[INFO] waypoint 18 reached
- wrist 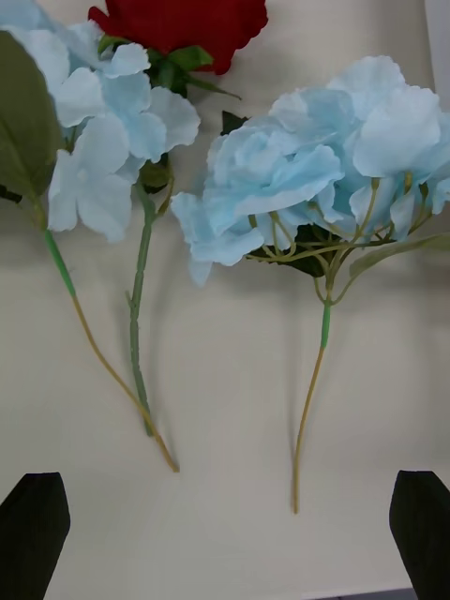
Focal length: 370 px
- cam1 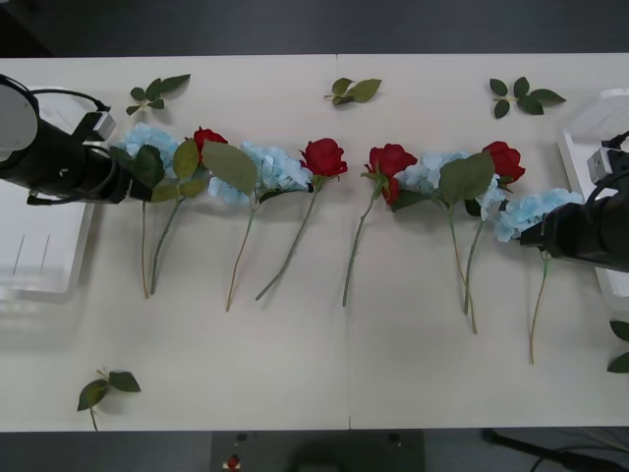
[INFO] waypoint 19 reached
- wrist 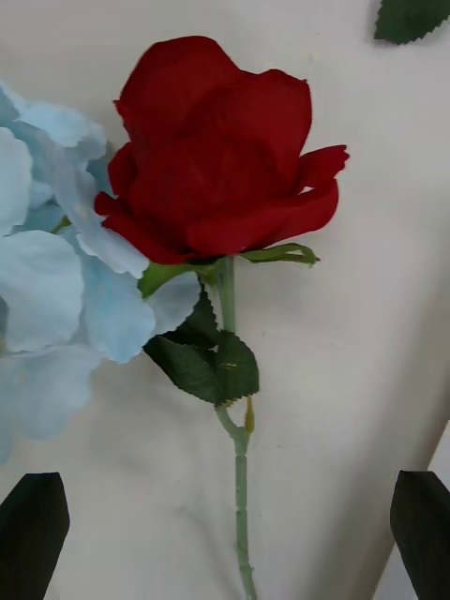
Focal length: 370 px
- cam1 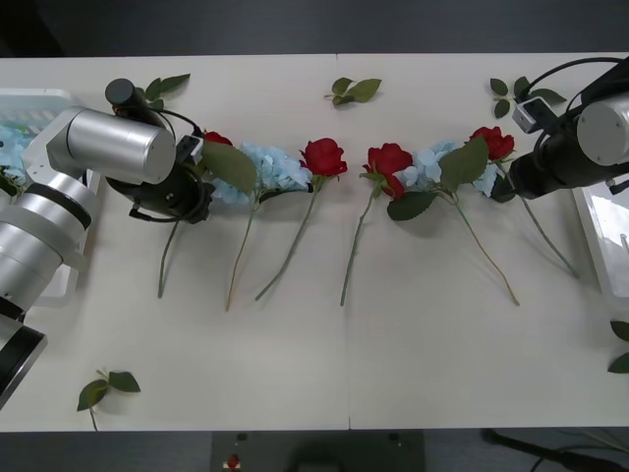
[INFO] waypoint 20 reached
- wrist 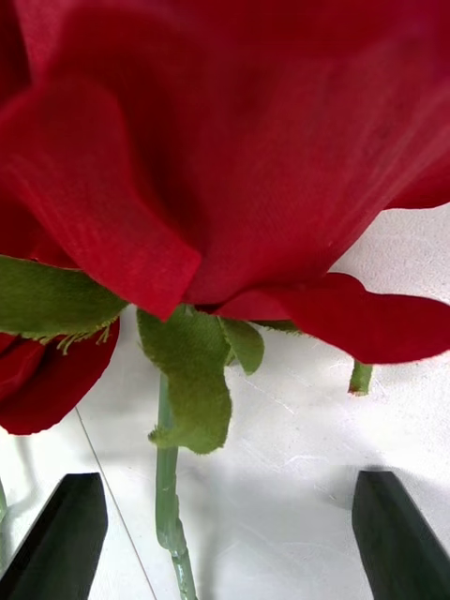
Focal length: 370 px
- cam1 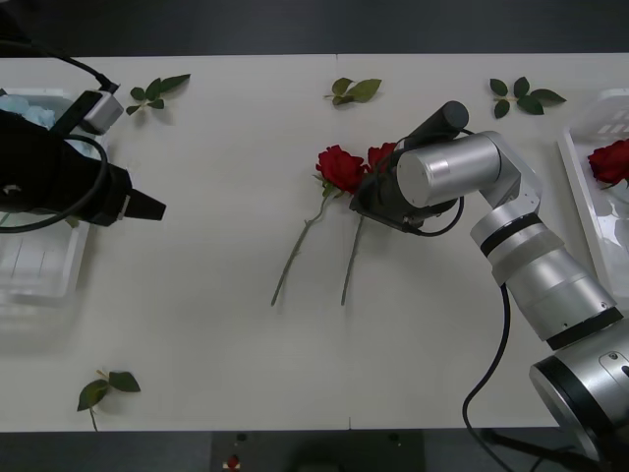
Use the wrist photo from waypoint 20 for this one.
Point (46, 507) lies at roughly 8.9 centimeters from the camera.
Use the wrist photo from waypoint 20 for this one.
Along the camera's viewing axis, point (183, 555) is 12.4 centimeters out.
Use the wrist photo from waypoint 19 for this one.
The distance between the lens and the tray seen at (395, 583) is 19.2 centimeters.
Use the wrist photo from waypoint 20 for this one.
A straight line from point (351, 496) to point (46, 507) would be 8.0 centimeters long.
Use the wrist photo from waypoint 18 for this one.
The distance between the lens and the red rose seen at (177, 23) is 17.5 centimeters.
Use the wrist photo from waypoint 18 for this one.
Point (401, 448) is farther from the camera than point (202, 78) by 4.0 centimeters.
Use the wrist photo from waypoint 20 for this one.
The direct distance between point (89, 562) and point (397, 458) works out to 8.3 centimeters.
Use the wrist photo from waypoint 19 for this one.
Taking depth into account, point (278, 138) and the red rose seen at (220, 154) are 1.9 centimeters apart.
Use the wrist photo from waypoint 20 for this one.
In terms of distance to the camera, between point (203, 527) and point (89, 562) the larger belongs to point (203, 527).
